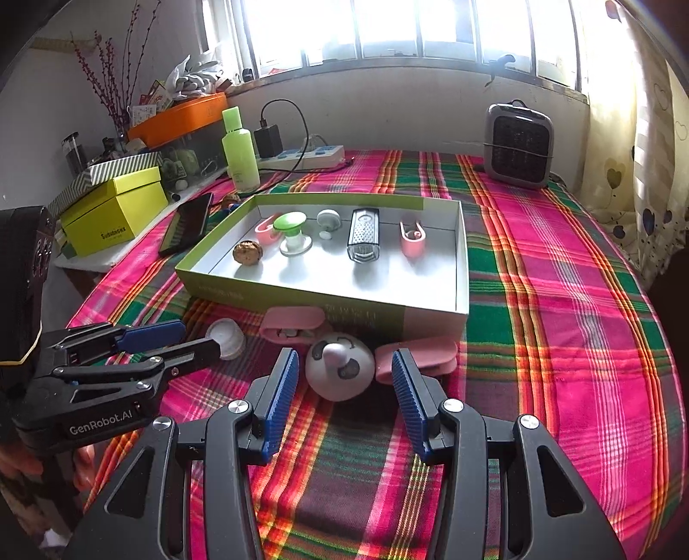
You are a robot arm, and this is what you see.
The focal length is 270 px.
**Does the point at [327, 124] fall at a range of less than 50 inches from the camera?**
Yes.

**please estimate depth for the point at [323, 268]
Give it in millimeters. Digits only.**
235

